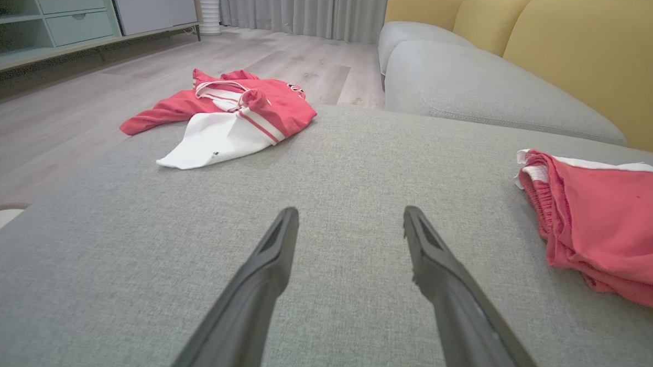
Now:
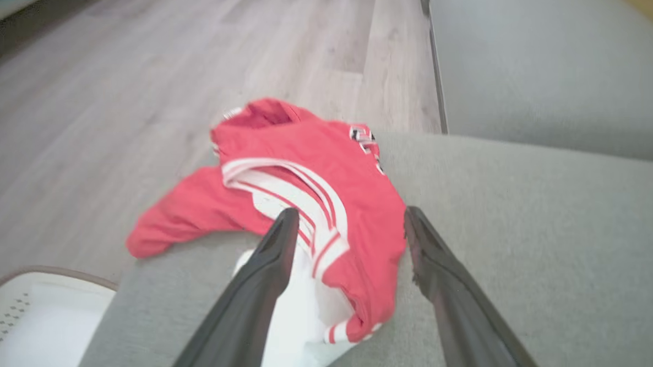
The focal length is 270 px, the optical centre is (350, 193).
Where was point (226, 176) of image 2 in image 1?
[197, 91]
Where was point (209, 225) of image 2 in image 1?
[181, 108]
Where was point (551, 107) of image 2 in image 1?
[444, 106]
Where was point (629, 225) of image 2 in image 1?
[465, 131]
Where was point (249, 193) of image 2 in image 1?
[212, 99]
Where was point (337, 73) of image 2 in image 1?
hidden
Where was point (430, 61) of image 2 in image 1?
hidden
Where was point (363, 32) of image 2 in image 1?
[332, 98]
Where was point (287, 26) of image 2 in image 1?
hidden
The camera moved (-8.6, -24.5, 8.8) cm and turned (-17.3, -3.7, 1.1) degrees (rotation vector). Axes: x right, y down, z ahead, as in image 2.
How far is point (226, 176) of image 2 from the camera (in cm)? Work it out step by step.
Match in image 1: (197, 91)
Lens distortion: small
Corrected for the turn = (197, 91) rotated by (17.3, 3.7, -1.1) degrees = (192, -8)
Parallax in y = -8 − 176 = -184 px
Pixels from centre = -8 − 193 = -201 px
Depth = (focal length × move down − pixels from centre × move ahead) ÷ parallax = (270 × (-24.5) − (-201) × 8.8) ÷ (-184) = (-6615 − (-1768.8)) ÷ (-184) = -4846.2 ÷ (-184) = 26.3 cm
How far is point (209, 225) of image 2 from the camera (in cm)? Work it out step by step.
Match in image 1: (181, 108)
Lens distortion: small
Corrected for the turn = (181, 108) rotated by (17.3, 3.7, -1.1) degrees = (178, 15)
Parallax in y = 15 − 225 = -210 px
Pixels from centre = 15 − 193 = -178 px
Depth = (focal length × move down − pixels from centre × move ahead) ÷ parallax = (270 × (-24.5) − (-178) × 8.8) ÷ (-210) = (-6615 − (-1566.4)) ÷ (-210) = -5048.6 ÷ (-210) = 24.0 cm
